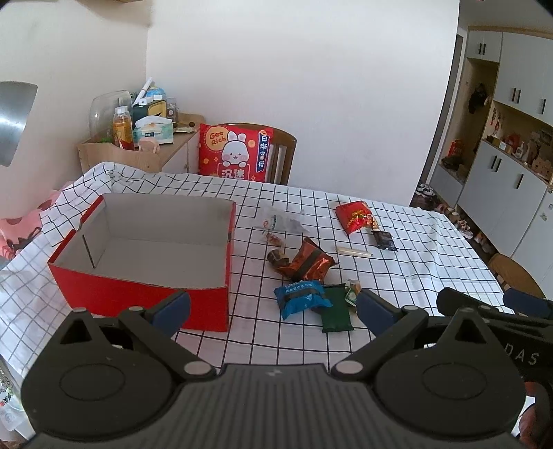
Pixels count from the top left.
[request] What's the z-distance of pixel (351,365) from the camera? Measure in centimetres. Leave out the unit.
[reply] 6.0
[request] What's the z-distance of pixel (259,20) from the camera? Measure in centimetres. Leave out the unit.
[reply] 91.7
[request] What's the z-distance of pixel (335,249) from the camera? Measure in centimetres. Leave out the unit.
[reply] 55.3
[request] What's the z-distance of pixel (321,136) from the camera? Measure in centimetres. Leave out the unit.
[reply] 126.0
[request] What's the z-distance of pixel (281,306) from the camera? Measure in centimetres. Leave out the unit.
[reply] 40.1
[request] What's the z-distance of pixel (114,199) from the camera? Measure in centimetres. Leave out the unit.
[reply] 43.6
